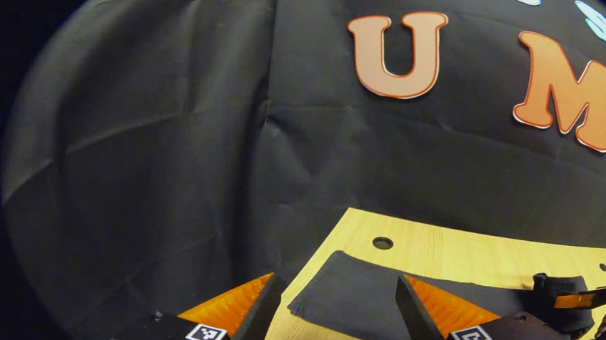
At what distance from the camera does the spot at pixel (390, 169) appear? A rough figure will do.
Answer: Roughly 61 cm.
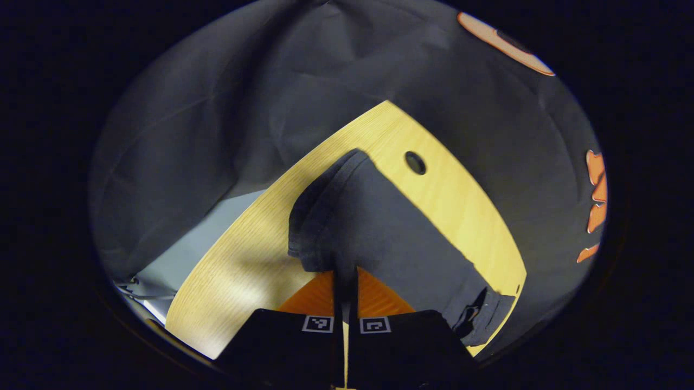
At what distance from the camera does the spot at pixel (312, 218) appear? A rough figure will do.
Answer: Roughly 17 cm.
